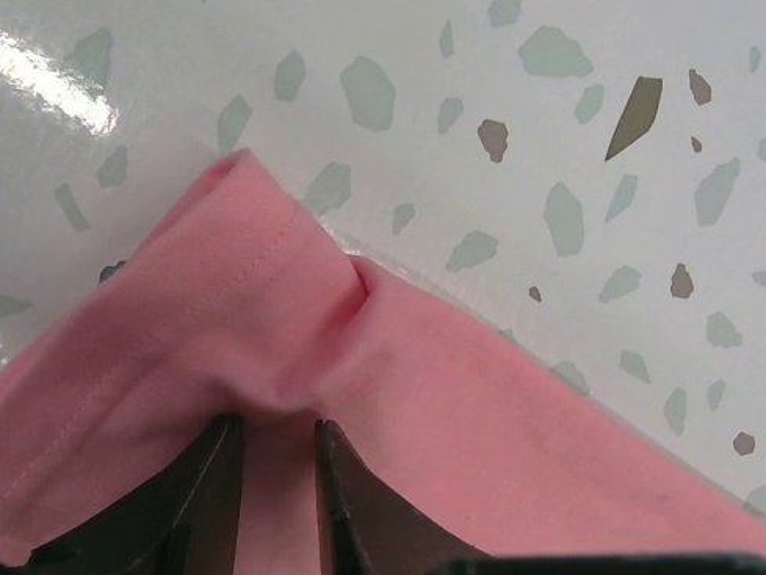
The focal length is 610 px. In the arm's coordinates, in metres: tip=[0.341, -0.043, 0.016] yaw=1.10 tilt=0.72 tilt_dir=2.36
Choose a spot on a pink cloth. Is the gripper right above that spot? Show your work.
Pink cloth: pixel (240, 311)
Spot straight below the gripper: (275, 428)
Error right in the picture ≈ -0.008 m
Error up in the picture ≈ 0.029 m
Picture right, in the arm's axes = (cos(yaw), sin(yaw)) = (cos(1.10), sin(1.10)) = (0.454, 0.891)
Picture up, in the arm's axes = (-sin(yaw), cos(yaw)) = (-0.891, 0.454)
Move = error right × picture right + error up × picture up = -0.008 × (0.454, 0.891) + 0.029 × (-0.891, 0.454) = (-0.029, 0.006) m
Target = tip + move = (0.341, -0.043) + (-0.029, 0.006) = (0.312, -0.037) m
Distance to move = √((-0.029)² + 0.006²) = 0.030 m
Lined up (within 0.02 m)? 0.030 ≥ 0.02, so no
